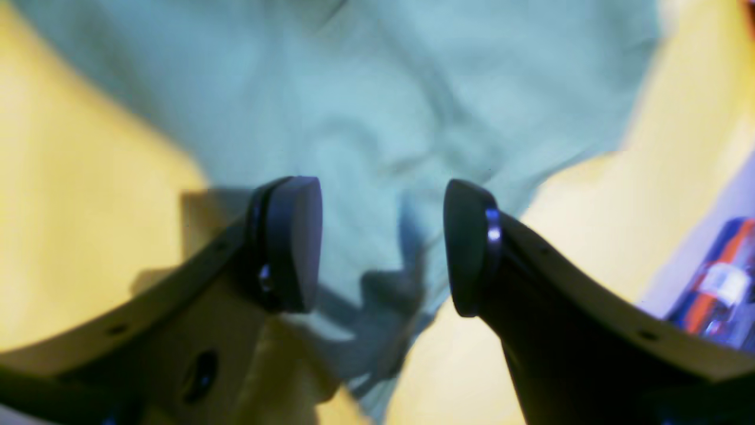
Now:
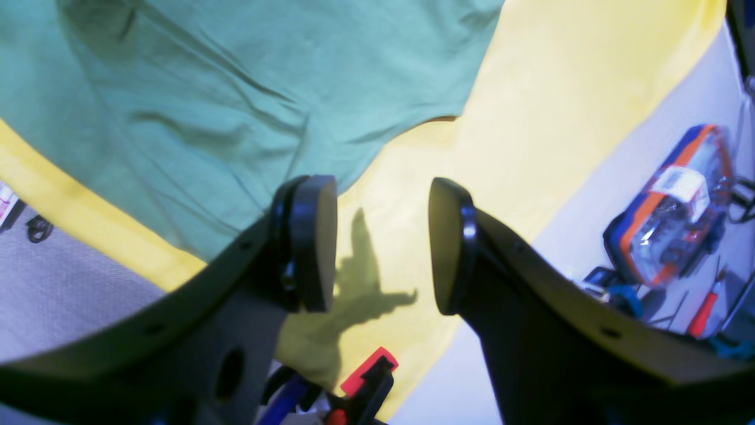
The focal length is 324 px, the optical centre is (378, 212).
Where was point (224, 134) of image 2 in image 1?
hidden
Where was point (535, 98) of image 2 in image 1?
[609, 203]
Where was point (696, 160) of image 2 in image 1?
[740, 256]
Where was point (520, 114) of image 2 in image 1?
[593, 221]
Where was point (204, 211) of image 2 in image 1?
hidden
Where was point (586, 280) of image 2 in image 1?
hidden
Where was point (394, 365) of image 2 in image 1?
out of view
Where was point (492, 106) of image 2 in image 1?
[568, 215]
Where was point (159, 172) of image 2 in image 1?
hidden
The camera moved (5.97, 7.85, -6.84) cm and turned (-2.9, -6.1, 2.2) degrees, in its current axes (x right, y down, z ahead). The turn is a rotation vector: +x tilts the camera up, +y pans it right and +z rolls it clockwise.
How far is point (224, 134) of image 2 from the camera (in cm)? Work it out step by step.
Same point in image 1: hidden, so can't triangulate
Depth by eye: about 21.6 cm
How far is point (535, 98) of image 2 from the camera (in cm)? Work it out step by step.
Same point in image 1: (609, 203)
Lens distortion: small
With the camera's turn undone = (609, 203) rotated by (2.9, 6.1, -2.2) degrees = (666, 175)
Shift in x = 666 - 535 = 131 px
Pixels from centre = 666 - 378 = 288 px
Depth = (focal length * move right - pixels from centre * move ahead) / shift = (324 * 5.97 - 288 * (-6.84)) / 131 = (1934.28 - (-1969.92)) / 131 = 3904.2 / 131 = 29.8 cm
